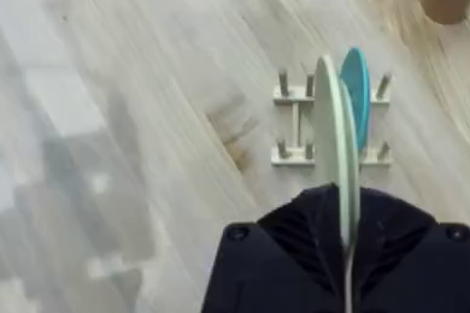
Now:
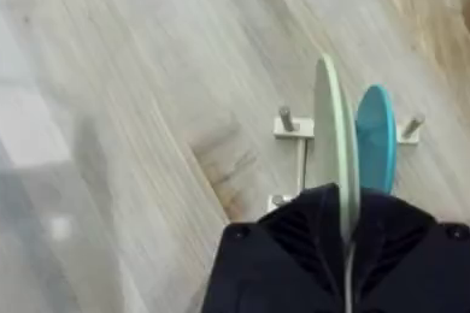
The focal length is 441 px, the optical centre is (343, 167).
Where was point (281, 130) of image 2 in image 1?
[278, 95]
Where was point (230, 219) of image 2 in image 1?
[240, 170]
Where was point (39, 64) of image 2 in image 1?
[76, 53]
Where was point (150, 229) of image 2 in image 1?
[174, 181]
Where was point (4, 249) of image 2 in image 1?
[53, 202]
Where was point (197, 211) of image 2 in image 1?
[212, 165]
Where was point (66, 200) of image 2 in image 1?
[104, 160]
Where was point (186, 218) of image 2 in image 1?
[203, 171]
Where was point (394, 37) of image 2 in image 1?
[366, 22]
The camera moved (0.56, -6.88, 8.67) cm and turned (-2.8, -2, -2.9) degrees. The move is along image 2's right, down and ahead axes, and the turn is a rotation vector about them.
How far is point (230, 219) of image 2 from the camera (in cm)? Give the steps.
In image 1: (240, 170)
Lens distortion: small
Corrected for the turn = (240, 170) rotated by (2.8, 2, 2.9) degrees = (257, 144)
Shift in y = 144 - 219 = -75 px
Pixels from centre = 144 - 167 = -23 px
Depth = (focal length * move down - pixels from centre * move ahead) / shift = (441 * (-6.88) - (-23) * 8.67) / (-75) = (-3034.08 - (-199.41)) / (-75) = -2834.67 / (-75) = 37.8 cm
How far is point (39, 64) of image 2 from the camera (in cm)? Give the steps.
In image 1: (76, 53)
Lens distortion: small
Corrected for the turn = (76, 53) rotated by (2.8, 2, 2.9) degrees = (99, 19)
Shift in x = 99 - 39 = 60 px
Pixels from centre = 99 - 343 = -244 px
Depth = (focal length * move right - pixels from centre * move ahead) / shift = (441 * 0.56 - (-244) * 8.67) / 60 = (246.96 - (-2115.48)) / 60 = 2362.44 / 60 = 39.4 cm
